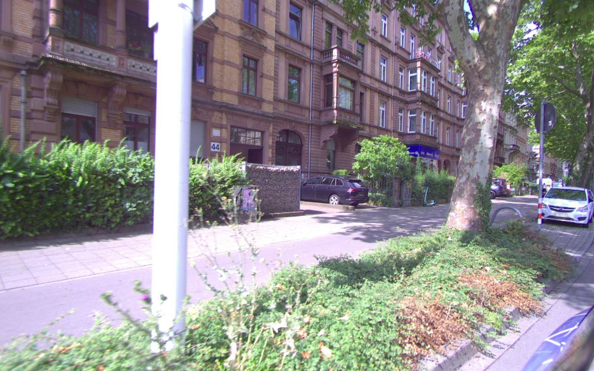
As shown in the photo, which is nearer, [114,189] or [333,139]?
[114,189]

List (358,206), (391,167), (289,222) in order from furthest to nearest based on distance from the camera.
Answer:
1. (391,167)
2. (358,206)
3. (289,222)

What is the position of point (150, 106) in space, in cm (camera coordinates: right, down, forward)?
(-592, -306, 1300)

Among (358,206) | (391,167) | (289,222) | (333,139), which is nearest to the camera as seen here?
(289,222)

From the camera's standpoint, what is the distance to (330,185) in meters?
15.4

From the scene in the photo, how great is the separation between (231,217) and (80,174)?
3.87 meters

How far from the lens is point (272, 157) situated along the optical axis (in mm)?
18220

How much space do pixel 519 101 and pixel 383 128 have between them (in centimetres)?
1067

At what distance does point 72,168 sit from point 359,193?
36.8ft

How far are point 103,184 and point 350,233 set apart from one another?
577 centimetres

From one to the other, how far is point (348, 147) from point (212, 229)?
16531 mm

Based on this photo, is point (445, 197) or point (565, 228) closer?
point (565, 228)

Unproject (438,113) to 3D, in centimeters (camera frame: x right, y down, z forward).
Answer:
(1404, -691, 3184)

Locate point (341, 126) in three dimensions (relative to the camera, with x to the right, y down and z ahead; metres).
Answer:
(2.99, -3.75, 21.34)

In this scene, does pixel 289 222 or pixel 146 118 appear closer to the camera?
pixel 289 222

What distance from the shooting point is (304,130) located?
20.0 meters

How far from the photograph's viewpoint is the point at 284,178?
36.5ft

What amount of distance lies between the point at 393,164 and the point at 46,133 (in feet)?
50.3

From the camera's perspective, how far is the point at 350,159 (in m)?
23.3

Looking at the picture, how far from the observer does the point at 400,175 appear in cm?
1631

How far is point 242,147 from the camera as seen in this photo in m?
16.8

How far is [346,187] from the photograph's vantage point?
15.0 m

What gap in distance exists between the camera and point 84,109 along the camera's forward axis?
11.6 m
